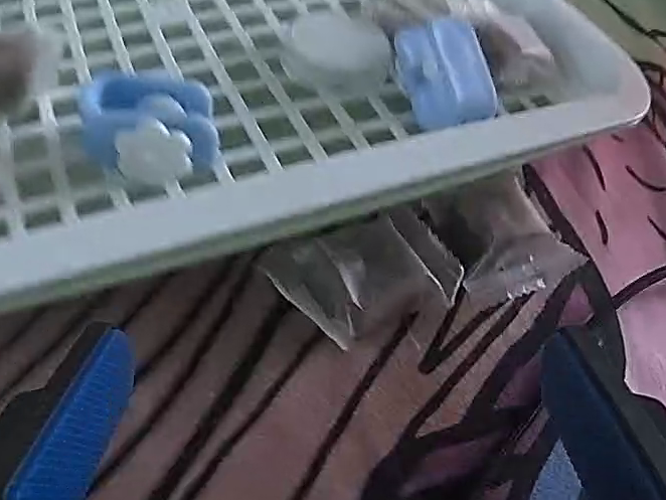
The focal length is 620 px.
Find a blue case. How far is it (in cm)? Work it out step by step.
Location: (446, 74)
Opposite edges: (400, 87), (486, 59)
Span in pixels = sqrt((486 - 400)^2 + (87 - 59)^2) = 90 px
Real span ≈ 3.1 cm
Distance from the camera = focal length * real span / span in pixels = 620 * 3.1 / 90 = 21.4 cm
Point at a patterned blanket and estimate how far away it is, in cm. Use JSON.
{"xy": [350, 457], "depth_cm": 14.1}
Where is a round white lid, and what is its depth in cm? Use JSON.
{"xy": [335, 49], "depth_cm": 21.8}
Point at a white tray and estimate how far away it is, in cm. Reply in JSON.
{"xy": [178, 221], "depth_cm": 13.6}
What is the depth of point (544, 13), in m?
0.254
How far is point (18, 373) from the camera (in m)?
0.138
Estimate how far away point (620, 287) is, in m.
0.193
